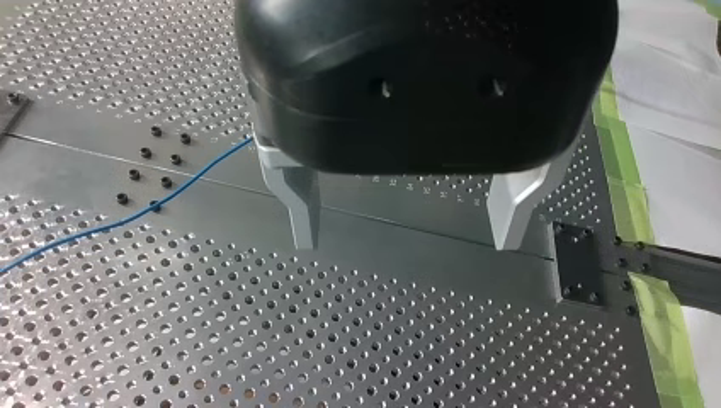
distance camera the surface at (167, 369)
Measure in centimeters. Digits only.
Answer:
41.6
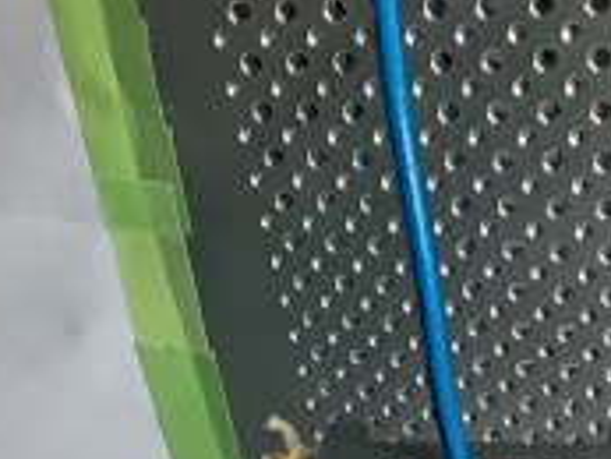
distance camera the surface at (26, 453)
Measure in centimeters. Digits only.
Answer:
63.1
